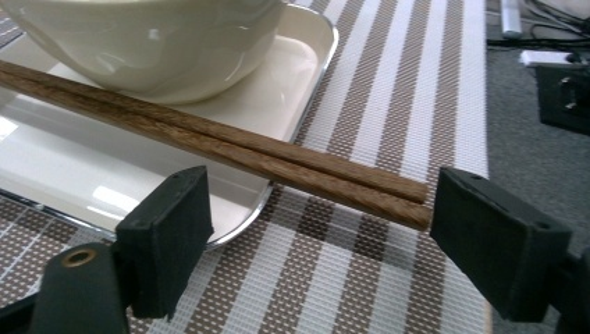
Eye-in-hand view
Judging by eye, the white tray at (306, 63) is 17 centimetres from the camera.
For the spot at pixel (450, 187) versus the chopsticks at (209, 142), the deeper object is the chopsticks at (209, 142).
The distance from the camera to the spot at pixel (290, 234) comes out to 12 centimetres.
